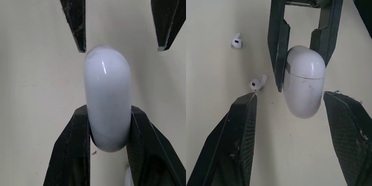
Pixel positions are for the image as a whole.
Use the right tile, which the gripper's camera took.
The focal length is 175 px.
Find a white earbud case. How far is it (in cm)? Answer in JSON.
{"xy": [303, 80], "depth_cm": 9.2}
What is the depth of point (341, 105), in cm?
7.5
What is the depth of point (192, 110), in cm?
20.8
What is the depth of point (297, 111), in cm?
9.7
